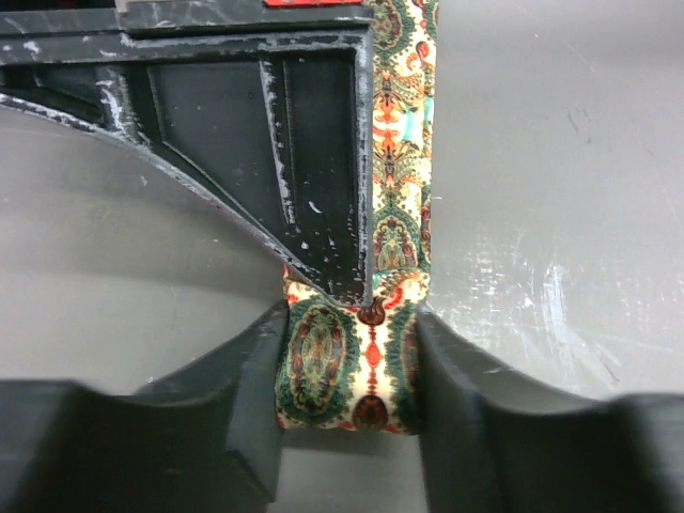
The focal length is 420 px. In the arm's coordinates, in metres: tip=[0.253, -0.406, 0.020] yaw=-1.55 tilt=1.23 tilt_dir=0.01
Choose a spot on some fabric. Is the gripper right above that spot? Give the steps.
Fabric: pixel (347, 371)
Spot straight below the gripper: (350, 310)
Gap right in the picture ≈ 0.000 m
Gap up in the picture ≈ -0.023 m
Picture right, in the arm's axes = (cos(yaw), sin(yaw)) = (cos(-1.55), sin(-1.55)) = (0.021, -1.000)
Picture up, in the arm's axes = (-sin(yaw), cos(yaw)) = (1.000, 0.021)
Move = gap right × picture right + gap up × picture up = 0.000 × (0.021, -1.000) + (-0.023) × (1.000, 0.021) = (-0.023, 0.000) m
New position = tip + move = (0.253, -0.406) + (-0.023, 0.000) = (0.230, -0.406) m
Distance to move = √((-0.023)² + 0.000²) = 0.023 m
Lined up (within 0.02 m)? 0.023 ≥ 0.02, so no
